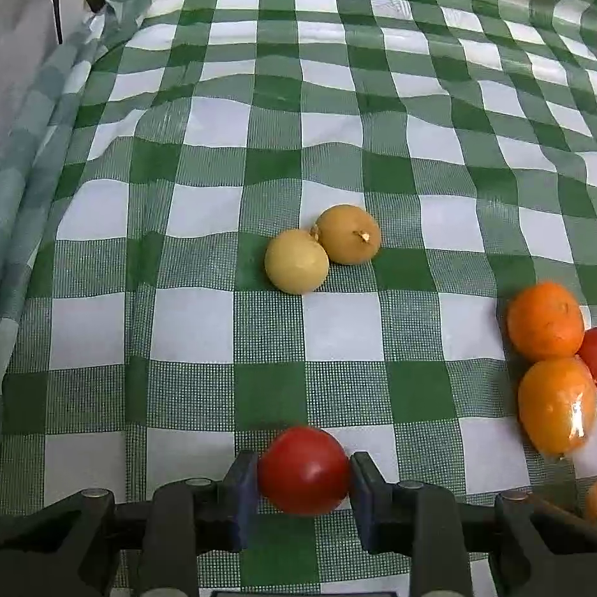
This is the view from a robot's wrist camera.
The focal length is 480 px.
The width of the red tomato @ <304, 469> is 1.1 in.
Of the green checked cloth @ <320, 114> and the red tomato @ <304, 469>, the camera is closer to the red tomato.
